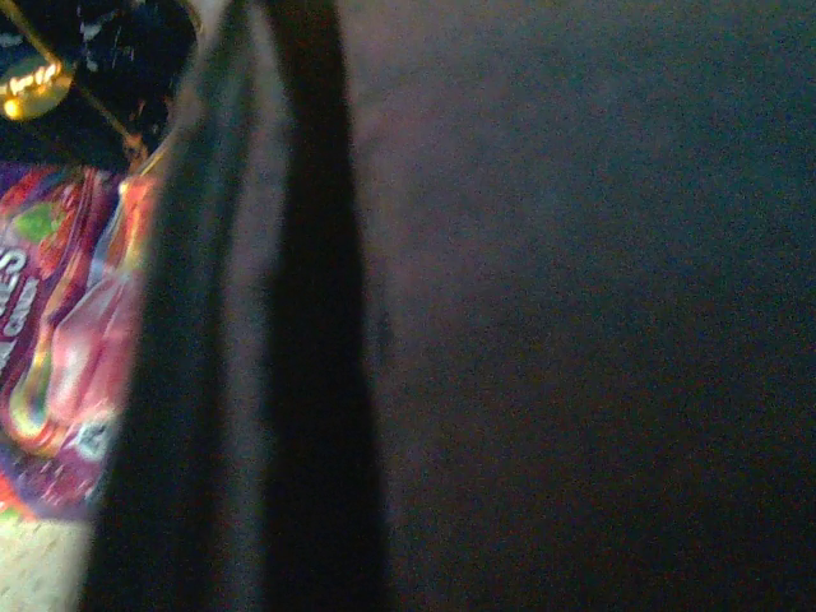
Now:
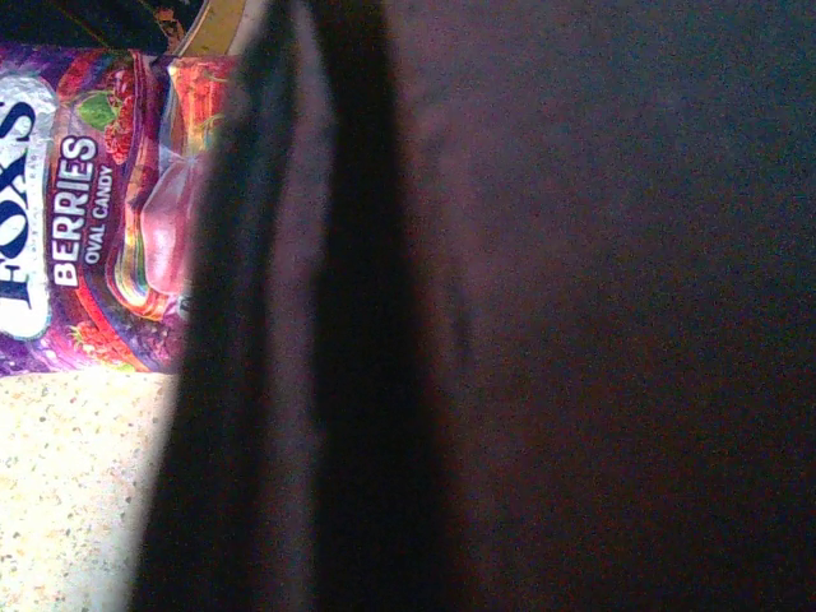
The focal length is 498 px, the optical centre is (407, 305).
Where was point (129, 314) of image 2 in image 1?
[18, 448]
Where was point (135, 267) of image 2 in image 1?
[37, 390]
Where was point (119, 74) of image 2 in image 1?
[67, 190]
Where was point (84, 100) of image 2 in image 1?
[25, 212]
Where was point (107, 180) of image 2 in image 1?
[29, 294]
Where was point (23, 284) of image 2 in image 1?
out of view
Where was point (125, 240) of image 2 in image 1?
[33, 358]
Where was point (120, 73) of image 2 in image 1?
[69, 189]
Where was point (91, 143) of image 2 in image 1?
[21, 255]
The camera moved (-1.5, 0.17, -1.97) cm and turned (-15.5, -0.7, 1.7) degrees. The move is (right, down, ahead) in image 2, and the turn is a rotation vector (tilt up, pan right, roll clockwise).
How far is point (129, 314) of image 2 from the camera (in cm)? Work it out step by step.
Same point in image 1: (18, 448)
Lens distortion: small
Without the rotation = (18, 448) rotated by (15.5, 0.7, -1.7) degrees = (46, 320)
Parallax in x = 46 - 129 = -83 px
Pixels from centre = 46 - 407 = -361 px
Depth = (focal length * move right - pixels from centre * move ahead) / parallax = (498 * (-1.5) - (-361) * (-1.97)) / (-83) = (-747 - 711.17) / (-83) = -1458.17 / (-83) = 17.6 cm
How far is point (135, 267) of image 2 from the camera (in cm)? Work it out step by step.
Same point in image 1: (37, 390)
Lens distortion: small
Without the rotation = (37, 390) rotated by (15.5, 0.7, -1.7) degrees = (51, 265)
Parallax in x = 51 - 135 = -84 px
Pixels from centre = 51 - 407 = -356 px
Depth = (focal length * move right - pixels from centre * move ahead) / parallax = (498 * (-1.5) - (-356) * (-1.97)) / (-84) = (-747 - 701.32) / (-84) = -1448.32 / (-84) = 17.2 cm
